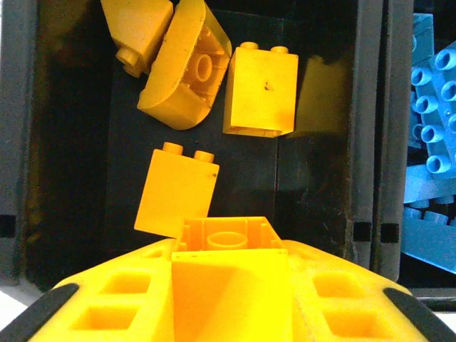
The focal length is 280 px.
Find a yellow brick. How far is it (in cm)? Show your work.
Position in the image: (179, 184)
Opposite edges: (144, 184), (210, 201)
Apparent size = sqrt((210 - 144)^2 + (201 - 184)^2) = 68 px
Actual size ≈ 3.1 cm
Depth = focal length * actual size / apparent size = 280 * 3.1 / 68 = 12.8 cm
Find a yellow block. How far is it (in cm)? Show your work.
Position in the image: (190, 64)
Opposite edges: (166, 124), (212, 13)
Apparent size = sqrt((212 - 166)^2 + (124 - 13)^2) = 120 px
Actual size ≈ 5.8 cm
Depth = focal length * actual size / apparent size = 280 * 5.8 / 120 = 13.5 cm
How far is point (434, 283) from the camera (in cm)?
14.3
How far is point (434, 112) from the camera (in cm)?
14.2
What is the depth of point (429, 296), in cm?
13.8
